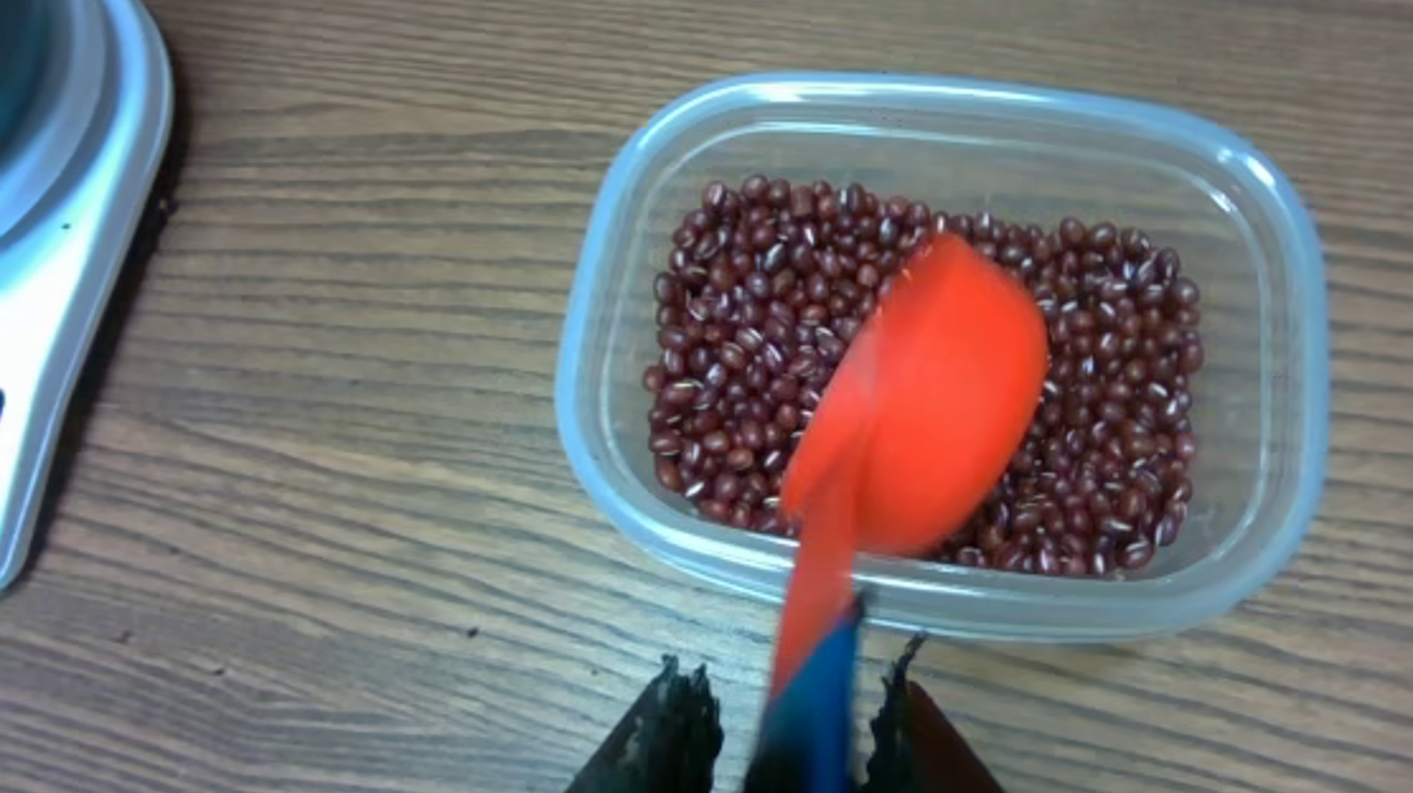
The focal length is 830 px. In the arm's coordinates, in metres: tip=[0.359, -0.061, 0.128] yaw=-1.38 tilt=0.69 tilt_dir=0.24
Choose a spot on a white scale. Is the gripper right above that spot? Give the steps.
White scale: pixel (85, 143)
Where the gripper would land: (828, 673)
Offset right in the picture ≈ -0.233 m
Offset up in the picture ≈ 0.159 m
Picture right, in the arm's axes = (cos(yaw), sin(yaw)) = (cos(-1.38), sin(-1.38)) = (0.190, -0.982)
Picture up, in the arm's axes = (-sin(yaw), cos(yaw)) = (0.982, 0.190)
Move = offset right · picture right + offset up · picture up = -0.233 · (0.190, -0.982) + 0.159 · (0.982, 0.190) = (0.112, 0.259) m
New position = tip + move = (0.359, -0.061) + (0.112, 0.259) = (0.471, 0.198) m
Distance to move = √(0.112² + 0.259²) = 0.282 m
Lined up (within 0.02 m)? 0.282 ≥ 0.02, so no
